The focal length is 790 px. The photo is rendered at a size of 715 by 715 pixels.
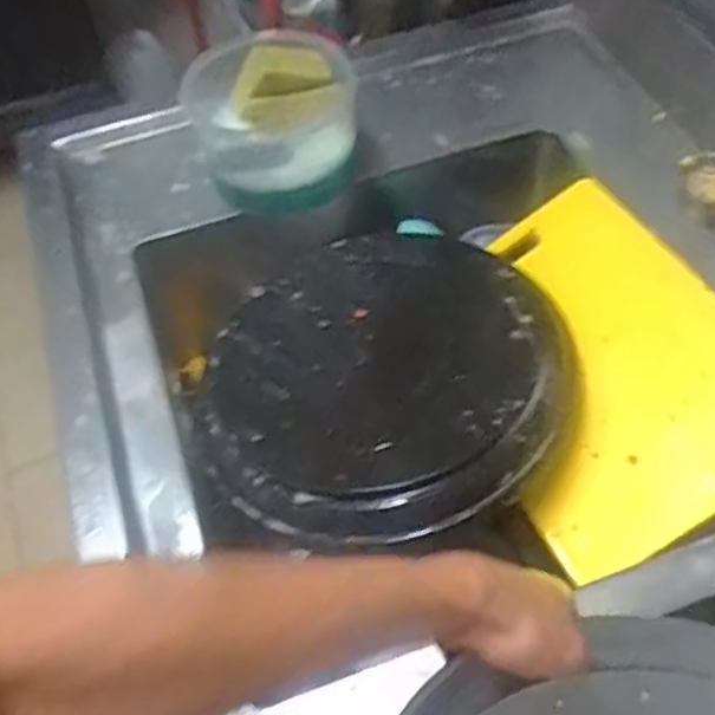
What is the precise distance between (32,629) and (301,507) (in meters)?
0.333

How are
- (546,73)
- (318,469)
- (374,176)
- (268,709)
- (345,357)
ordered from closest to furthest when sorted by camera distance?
(268,709) < (318,469) < (345,357) < (374,176) < (546,73)

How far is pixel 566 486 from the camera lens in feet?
2.192

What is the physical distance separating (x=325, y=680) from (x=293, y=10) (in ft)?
2.925

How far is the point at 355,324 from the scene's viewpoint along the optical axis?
2.355ft

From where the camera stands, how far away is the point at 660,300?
0.698 meters

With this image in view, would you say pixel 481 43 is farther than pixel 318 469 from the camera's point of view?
Yes

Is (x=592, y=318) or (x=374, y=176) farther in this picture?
(x=374, y=176)

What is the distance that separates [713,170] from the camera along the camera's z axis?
2.631 ft

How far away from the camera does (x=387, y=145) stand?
864 millimetres

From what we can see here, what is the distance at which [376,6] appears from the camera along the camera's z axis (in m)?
0.971

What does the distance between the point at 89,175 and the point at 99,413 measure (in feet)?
1.114

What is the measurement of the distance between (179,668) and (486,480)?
0.343m

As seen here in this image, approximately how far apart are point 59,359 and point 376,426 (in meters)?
0.326

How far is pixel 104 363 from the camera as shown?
737 mm

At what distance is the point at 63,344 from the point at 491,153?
0.509 meters

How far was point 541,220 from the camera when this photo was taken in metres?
0.804

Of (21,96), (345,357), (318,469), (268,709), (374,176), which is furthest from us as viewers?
(21,96)

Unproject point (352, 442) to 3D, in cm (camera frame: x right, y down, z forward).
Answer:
(-0.4, 6.7, 62.4)

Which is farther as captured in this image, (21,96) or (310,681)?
(21,96)

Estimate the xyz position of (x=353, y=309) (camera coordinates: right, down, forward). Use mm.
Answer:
(-3, -45, 728)

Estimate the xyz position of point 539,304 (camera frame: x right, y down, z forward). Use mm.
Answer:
(161, -47, 695)

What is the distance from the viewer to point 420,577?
0.371m
